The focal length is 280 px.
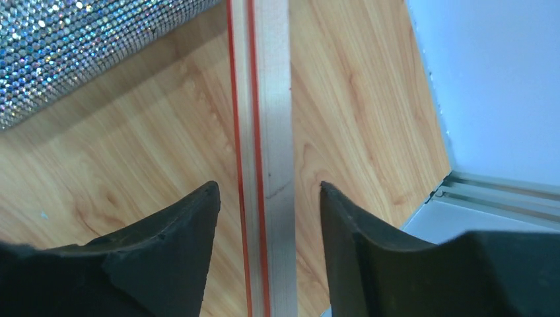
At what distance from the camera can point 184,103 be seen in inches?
6.32

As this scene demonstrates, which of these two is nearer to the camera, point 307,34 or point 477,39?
point 307,34

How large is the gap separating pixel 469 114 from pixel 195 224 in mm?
311

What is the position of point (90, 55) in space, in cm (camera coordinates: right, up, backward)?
(-7.9, 4.3, -11.8)

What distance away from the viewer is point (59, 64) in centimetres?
11.2

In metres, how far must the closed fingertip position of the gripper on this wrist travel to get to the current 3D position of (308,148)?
0.07

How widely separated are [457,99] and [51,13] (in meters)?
0.34

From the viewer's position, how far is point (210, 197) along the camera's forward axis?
0.13m

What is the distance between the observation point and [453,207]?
1.127 feet

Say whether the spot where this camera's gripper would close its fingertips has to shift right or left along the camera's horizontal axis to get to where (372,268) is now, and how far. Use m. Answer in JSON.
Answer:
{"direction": "right", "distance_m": 0.026}

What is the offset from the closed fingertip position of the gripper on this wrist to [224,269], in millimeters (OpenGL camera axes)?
(-29, -56, -35)

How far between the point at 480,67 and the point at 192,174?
10.75 inches

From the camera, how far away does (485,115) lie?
0.29 m

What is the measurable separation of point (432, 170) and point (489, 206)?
8.9cm

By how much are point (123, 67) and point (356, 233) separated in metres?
0.14

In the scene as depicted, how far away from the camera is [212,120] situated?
0.17m

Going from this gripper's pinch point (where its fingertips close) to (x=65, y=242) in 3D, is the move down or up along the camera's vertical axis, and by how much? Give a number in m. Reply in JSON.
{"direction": "down", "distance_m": 0.024}

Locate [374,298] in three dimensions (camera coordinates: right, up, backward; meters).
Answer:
(0.022, -0.031, -0.062)

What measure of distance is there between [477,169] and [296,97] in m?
0.27

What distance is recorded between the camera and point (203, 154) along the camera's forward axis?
16.9 centimetres

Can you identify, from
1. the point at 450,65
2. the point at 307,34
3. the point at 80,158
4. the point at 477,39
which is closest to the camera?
the point at 80,158

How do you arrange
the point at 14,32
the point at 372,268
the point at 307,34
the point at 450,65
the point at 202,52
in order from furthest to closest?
the point at 450,65
the point at 307,34
the point at 202,52
the point at 14,32
the point at 372,268

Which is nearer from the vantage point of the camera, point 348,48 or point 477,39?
point 348,48

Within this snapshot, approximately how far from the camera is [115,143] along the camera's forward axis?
0.476 ft

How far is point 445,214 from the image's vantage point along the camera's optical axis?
0.34m

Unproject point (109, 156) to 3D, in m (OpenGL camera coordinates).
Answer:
(-0.086, 0.000, -0.144)

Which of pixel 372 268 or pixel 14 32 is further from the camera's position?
pixel 14 32
